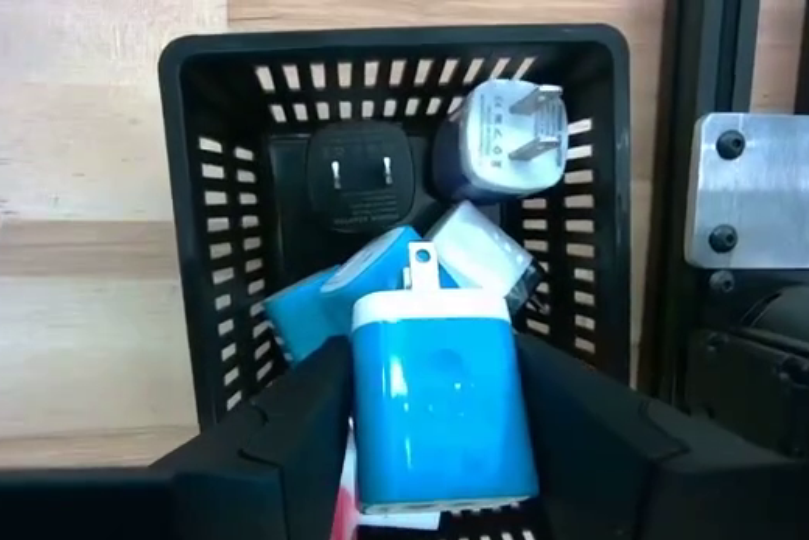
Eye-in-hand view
how much left or right till im lined up with the white plug at pixel x=504, y=133 -> right: 0.8 in
How far left/right, up/down and in/out from the fingertips is the black plug at pixel x=358, y=176? -> left: 0.8 in; up: 1.2 in; forward: 2.4 in
How big a vertical shift, in the gripper frame, aims the gripper at the white block at pixel x=483, y=255? -> up: 0.3 in
In which direction and by how much should the end effector translate sideways to align with the white block at pixel x=483, y=255? -> right: 0.6 in
Which one's closer to my fingers, the blue charger at pixel x=441, y=396 or the black basket at pixel x=210, y=234? -> the blue charger
Report the distance the white block at pixel x=483, y=255 lies ahead of the fingertips along the gripper's heading. -> 1.9 in
I want to point straight at the white plug at pixel x=504, y=133. In my camera view, up or down? -> up
